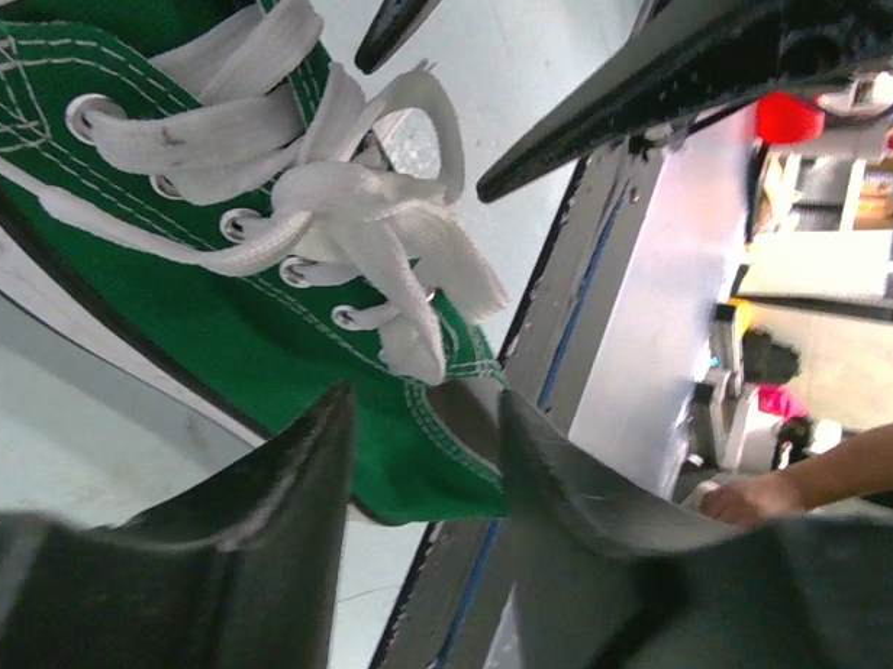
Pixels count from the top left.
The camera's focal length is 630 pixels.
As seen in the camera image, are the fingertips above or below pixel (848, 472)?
Above.
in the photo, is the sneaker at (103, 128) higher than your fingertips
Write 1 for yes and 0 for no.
1.
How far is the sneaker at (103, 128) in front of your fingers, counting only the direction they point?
0.4 in.
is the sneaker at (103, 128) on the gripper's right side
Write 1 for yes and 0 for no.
0
